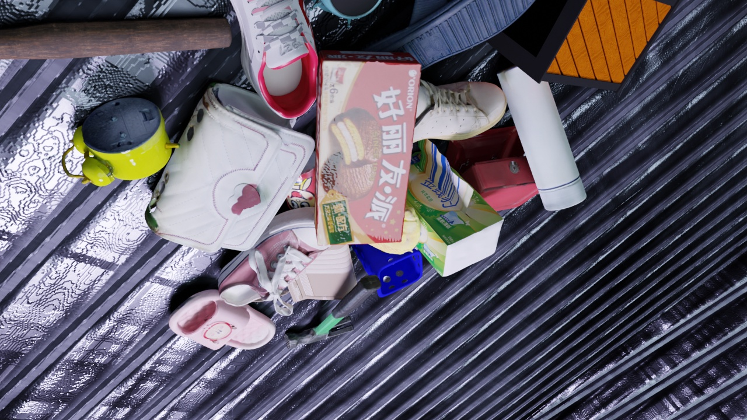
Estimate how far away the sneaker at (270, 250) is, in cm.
77.9
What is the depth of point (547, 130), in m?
0.782
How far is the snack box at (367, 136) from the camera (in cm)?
65.9
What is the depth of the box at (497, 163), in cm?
91.1
